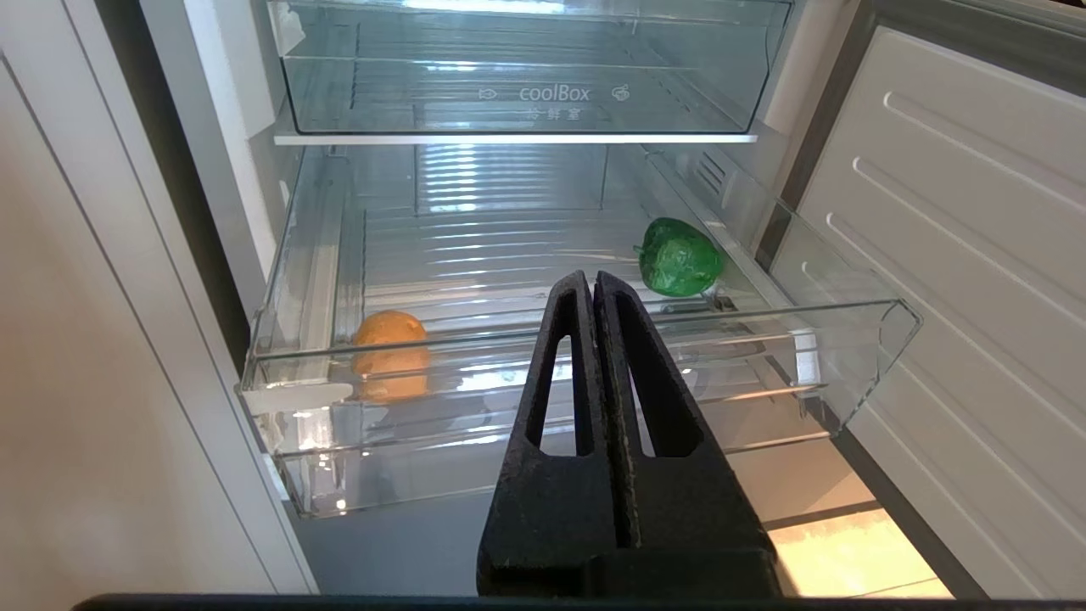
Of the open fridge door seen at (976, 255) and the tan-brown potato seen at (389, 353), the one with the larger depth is the open fridge door.
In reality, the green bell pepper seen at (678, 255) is 9 cm wide.
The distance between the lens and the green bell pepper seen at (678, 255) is 55 cm.
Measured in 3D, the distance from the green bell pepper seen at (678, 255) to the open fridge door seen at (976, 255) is 24 cm.
